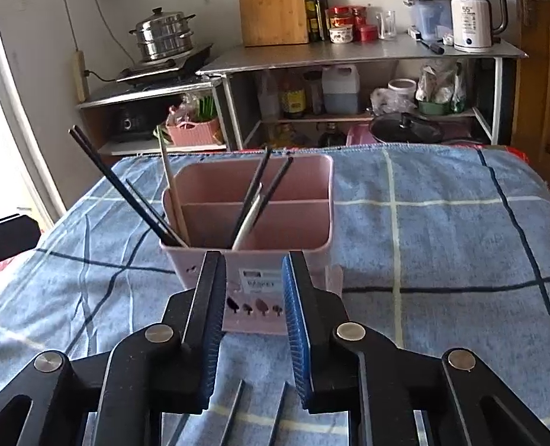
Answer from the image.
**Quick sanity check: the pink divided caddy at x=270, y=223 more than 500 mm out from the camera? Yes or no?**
no

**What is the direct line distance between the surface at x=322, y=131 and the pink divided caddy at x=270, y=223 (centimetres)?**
146.1 cm

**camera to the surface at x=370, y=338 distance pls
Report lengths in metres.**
0.080 m

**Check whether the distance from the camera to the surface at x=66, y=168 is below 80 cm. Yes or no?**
no

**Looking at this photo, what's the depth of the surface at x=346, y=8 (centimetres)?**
133.3 cm

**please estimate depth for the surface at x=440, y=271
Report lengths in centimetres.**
36.0 cm

